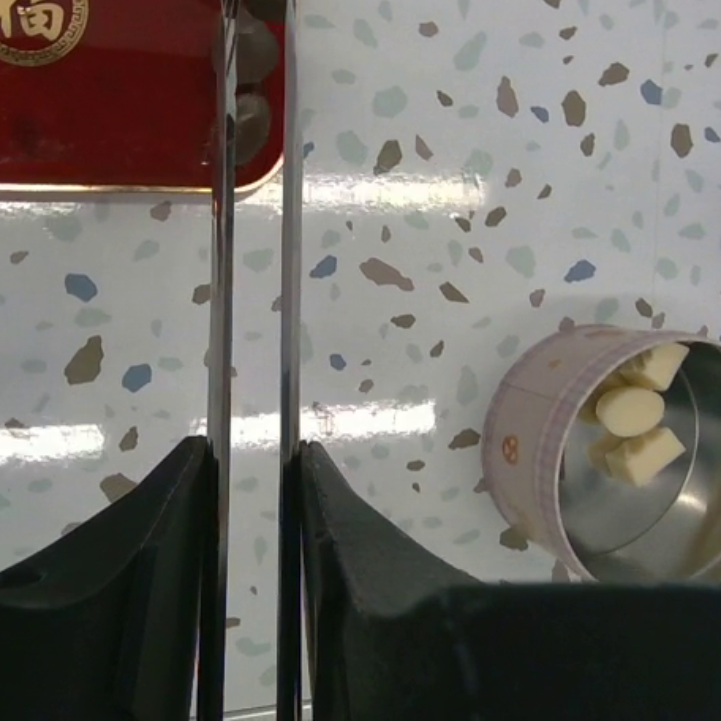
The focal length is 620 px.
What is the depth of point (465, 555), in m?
0.350
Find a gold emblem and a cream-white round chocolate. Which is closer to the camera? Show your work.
Gold emblem: at (26, 16), depth ~ 27.5 cm
Cream-white round chocolate: at (630, 411), depth ~ 33.1 cm
Depths: 27.5 < 33.1
Closer to the camera: gold emblem
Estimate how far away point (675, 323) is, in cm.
36.0
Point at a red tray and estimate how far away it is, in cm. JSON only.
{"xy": [113, 113], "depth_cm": 28.6}
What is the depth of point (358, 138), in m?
0.312
